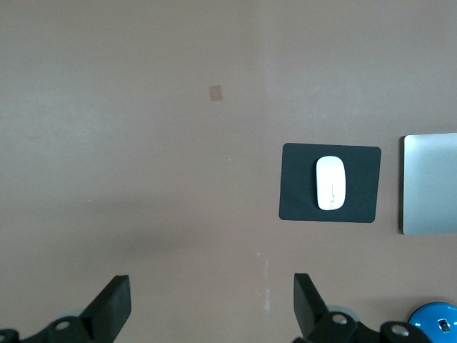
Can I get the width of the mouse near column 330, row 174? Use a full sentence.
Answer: The mouse near column 330, row 174 is approximately 0.059m in width.
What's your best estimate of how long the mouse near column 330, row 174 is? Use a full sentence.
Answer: The estimated length of the mouse near column 330, row 174 is 0.111m.
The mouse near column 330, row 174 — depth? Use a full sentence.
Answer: Along the camera's viewing axis, the mouse near column 330, row 174 is 0.562m out.
